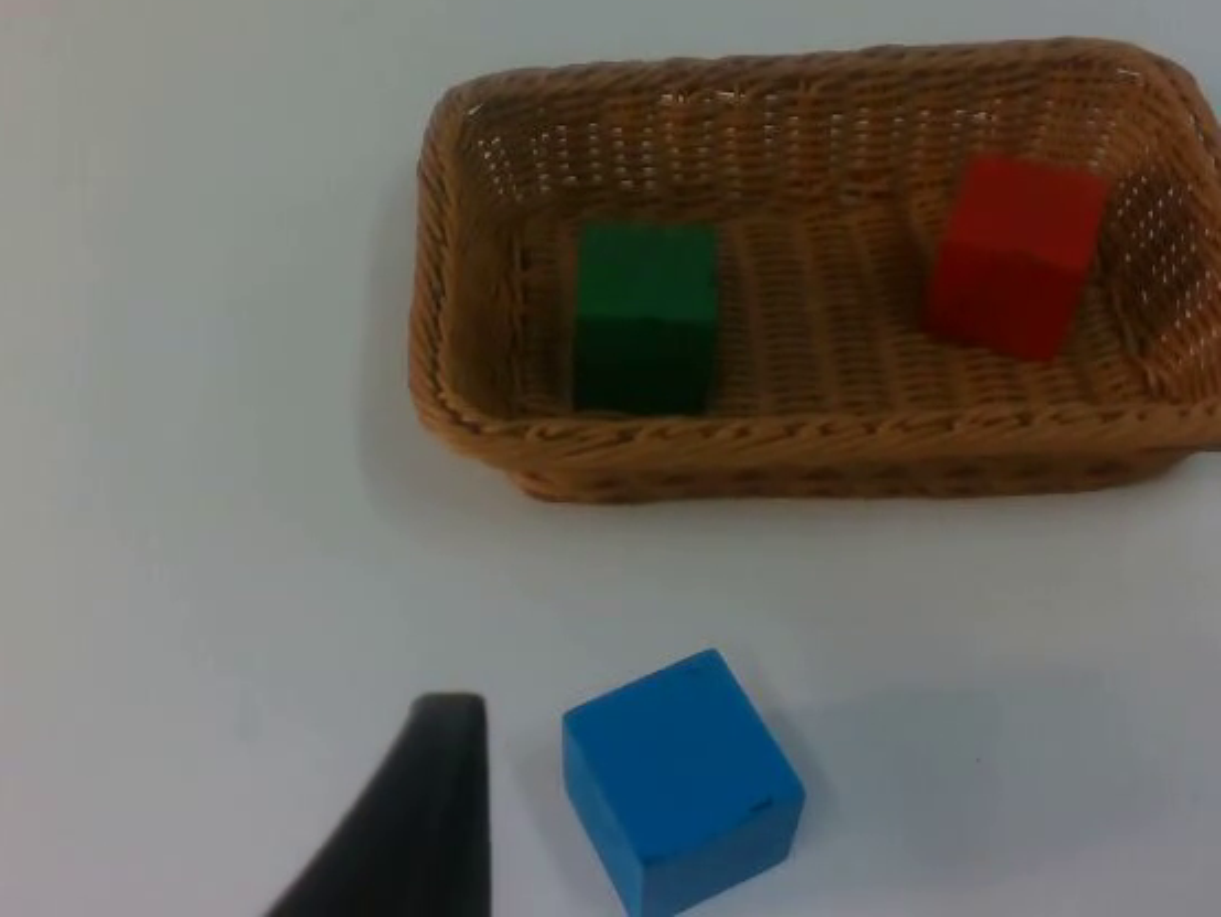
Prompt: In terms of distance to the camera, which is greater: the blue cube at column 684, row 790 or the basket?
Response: The basket.

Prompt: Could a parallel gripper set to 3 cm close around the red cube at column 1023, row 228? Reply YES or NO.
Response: NO.

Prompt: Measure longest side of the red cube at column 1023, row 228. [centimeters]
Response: 6.8 cm.

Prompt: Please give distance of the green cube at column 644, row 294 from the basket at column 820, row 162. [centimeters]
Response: 13.3 cm.

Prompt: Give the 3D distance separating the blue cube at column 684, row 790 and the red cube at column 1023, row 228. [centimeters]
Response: 23.8 cm.

